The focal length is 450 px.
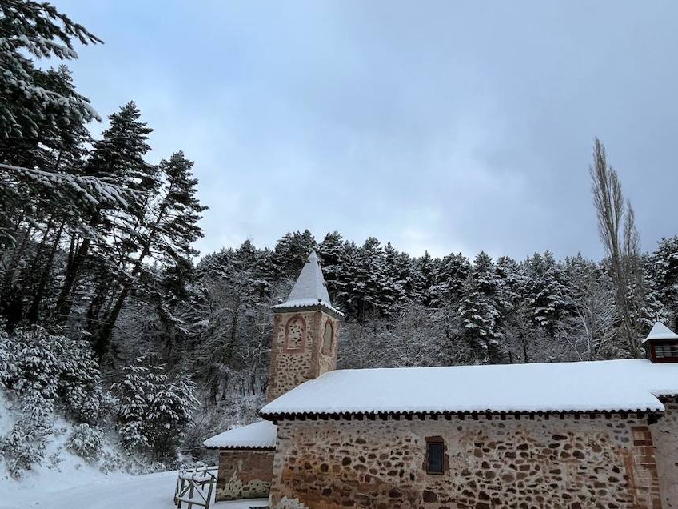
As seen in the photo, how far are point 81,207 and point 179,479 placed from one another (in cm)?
978

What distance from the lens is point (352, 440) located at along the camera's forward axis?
42.8 feet

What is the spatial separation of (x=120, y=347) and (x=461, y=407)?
29.6 m

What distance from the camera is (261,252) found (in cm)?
4899

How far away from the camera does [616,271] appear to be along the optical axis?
808 inches

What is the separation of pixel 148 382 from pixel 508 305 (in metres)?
25.4

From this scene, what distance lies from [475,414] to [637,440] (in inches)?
157

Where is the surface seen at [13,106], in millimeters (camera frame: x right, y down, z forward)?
(-4357, -2039, 7132)

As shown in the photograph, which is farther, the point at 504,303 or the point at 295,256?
the point at 295,256

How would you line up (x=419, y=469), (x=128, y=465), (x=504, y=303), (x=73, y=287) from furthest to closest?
(x=504, y=303) > (x=73, y=287) > (x=128, y=465) > (x=419, y=469)

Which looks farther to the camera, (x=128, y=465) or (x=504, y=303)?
(x=504, y=303)

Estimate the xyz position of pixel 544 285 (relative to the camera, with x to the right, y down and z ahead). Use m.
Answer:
(18.62, 2.75, 37.65)

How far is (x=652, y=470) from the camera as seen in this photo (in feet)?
31.1

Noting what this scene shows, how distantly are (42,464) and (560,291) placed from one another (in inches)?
1417

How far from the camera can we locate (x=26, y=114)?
718 cm

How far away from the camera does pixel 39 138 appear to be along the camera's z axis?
844 cm

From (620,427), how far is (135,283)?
24744 mm

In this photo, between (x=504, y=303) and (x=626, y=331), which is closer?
(x=626, y=331)

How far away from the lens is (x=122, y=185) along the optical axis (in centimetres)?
857

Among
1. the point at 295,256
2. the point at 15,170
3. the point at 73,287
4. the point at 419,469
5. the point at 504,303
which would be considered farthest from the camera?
the point at 295,256

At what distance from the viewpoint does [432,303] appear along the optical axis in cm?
4001

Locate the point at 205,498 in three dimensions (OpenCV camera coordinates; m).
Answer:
(-3.61, 6.98, 13.62)

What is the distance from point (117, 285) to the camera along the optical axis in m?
26.9
